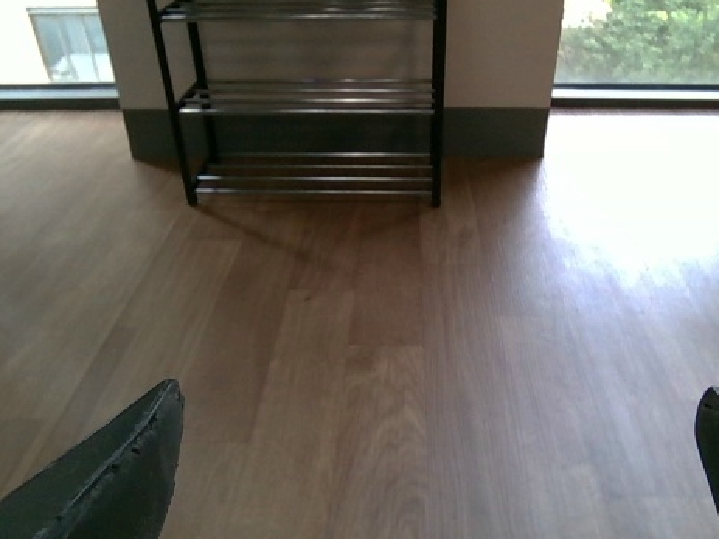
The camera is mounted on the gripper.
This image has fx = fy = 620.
Along the viewing direction, how far away is the spot at pixel (5, 233) (cm)? Reply in plain English.
I'd estimate 117.3 cm.

Where along the depth axis is the spot at pixel (507, 215), counting from the camera (cm)? Reply in plain English.
About 118.5 cm.

Which is nearer in depth, the spot at pixel (266, 233) or the spot at pixel (145, 370)? Reply in plain English.
That would be the spot at pixel (145, 370).

How far is the spot at pixel (177, 2) from where the picture was taken (cm)? Reply in plain English.
118.6 cm.

Estimate the distance from the camera to the spot at pixel (513, 236). Report lengths in cm. Reply in plain English.
The camera is 112.2 cm from the spot at pixel (513, 236).

How far into the scene is the spot at pixel (699, 190), counting from the camera (cm)? Reply in plain English.
Looks like 123.9 cm.

